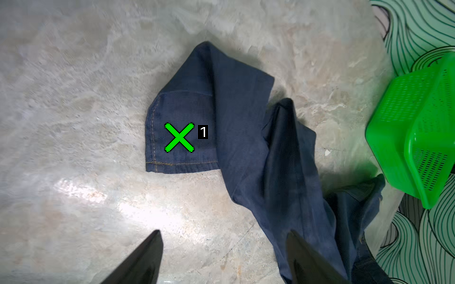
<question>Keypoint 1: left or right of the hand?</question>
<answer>left</answer>
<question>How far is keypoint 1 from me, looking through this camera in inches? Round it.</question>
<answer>9</answer>
